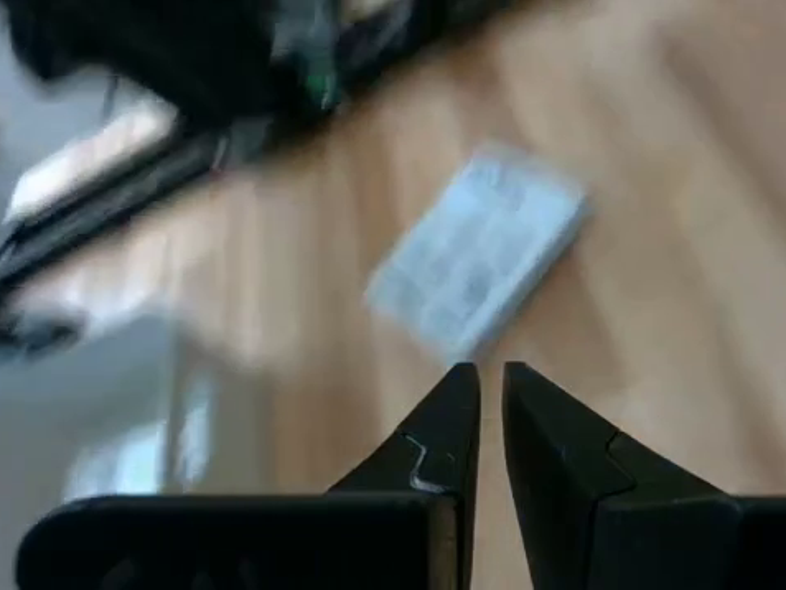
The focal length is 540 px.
The longest measurement of the small white charger block is around one hundred twenty-nine millimetres.
The small white charger block sits three hundred millimetres from the camera.
